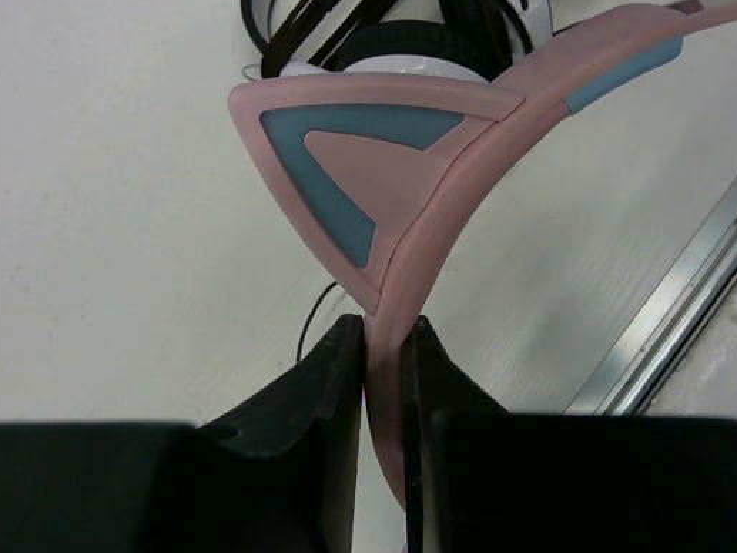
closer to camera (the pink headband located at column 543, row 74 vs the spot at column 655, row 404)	The pink headband located at column 543, row 74.
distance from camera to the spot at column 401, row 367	4.5 inches.
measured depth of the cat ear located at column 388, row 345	4.8 inches.
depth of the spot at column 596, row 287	13.9 inches.
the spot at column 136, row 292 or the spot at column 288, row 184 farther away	The spot at column 136, row 292.
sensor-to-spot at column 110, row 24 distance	15.8 inches.
